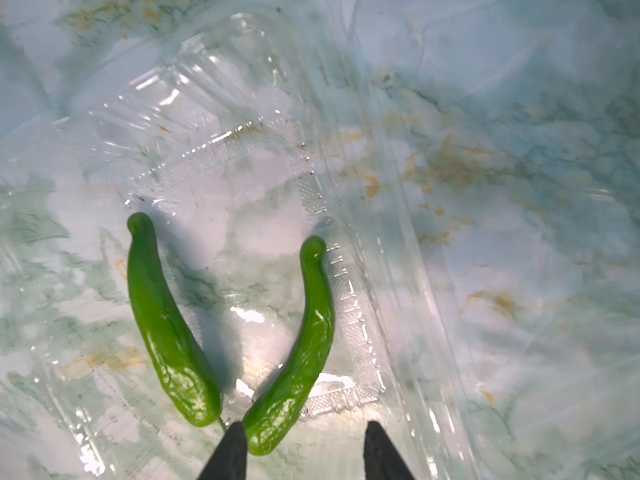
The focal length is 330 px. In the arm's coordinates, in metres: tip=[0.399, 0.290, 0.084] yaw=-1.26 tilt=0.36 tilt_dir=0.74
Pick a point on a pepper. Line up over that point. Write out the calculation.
Pepper: at (302, 343)
Spot straight below the gripper: (314, 351)
Offset right in the picture ~ -0.006 m
Offset up in the picture ~ 0.003 m
Picture right, in the arm's axes = (cos(yaw), sin(yaw)) = (cos(-1.26), sin(-1.26)) = (0.306, -0.952)
Picture up, in the arm's axes = (-sin(yaw), cos(yaw)) = (0.952, 0.306)
Move = offset right * picture right + offset up * picture up = -0.006 * (0.306, -0.952) + 0.003 * (0.952, 0.306) = (0.001, 0.007) m
Goal = tip + move = (0.399, 0.290) + (0.001, 0.007) = (0.400, 0.297) m
Distance to move = sqrt(0.001**2 + 0.007**2) = 0.007 m
Lined up before moving (within 0.02 m)? 0.007 < 0.02, so yes
